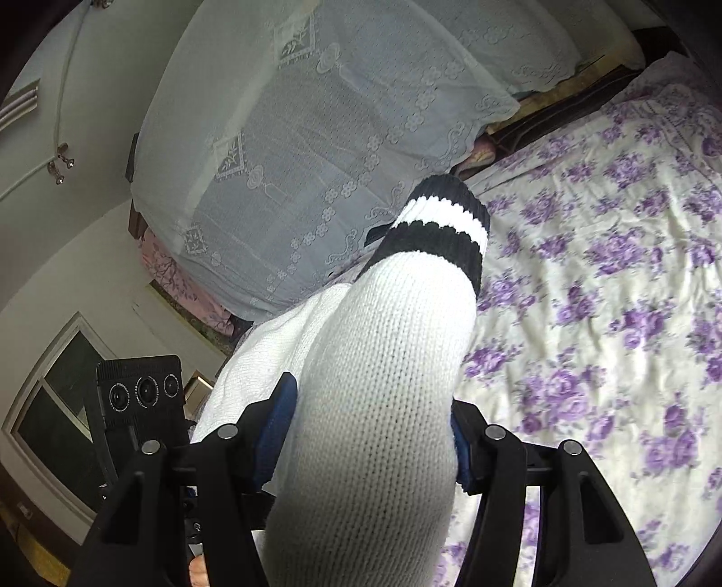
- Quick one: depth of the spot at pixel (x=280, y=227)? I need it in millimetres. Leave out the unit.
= 885
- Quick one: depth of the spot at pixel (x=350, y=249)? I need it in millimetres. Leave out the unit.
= 864
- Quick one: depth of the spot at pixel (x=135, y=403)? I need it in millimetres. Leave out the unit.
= 124
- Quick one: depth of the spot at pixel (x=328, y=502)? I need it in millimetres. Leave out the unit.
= 64
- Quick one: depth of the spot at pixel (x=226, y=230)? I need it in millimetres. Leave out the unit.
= 943
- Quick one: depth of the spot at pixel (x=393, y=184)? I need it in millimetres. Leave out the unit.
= 673
